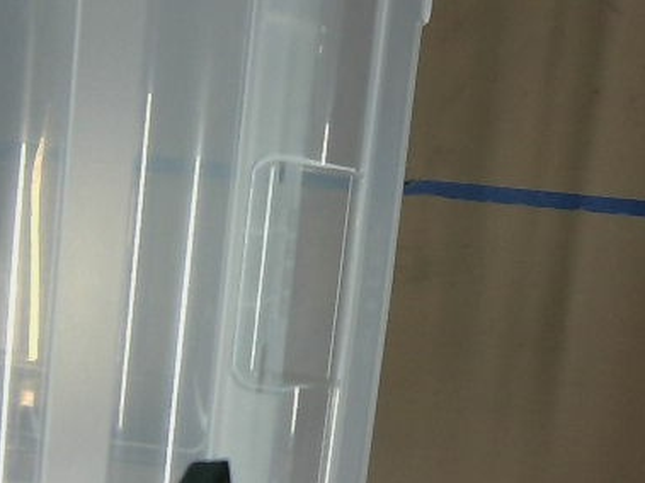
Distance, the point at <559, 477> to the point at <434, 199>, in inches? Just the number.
7.5

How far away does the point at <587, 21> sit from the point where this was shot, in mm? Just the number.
440

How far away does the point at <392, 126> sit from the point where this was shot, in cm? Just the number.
30.3

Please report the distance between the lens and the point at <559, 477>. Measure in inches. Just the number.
19.3

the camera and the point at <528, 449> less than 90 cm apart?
yes

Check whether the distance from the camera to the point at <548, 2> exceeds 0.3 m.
yes

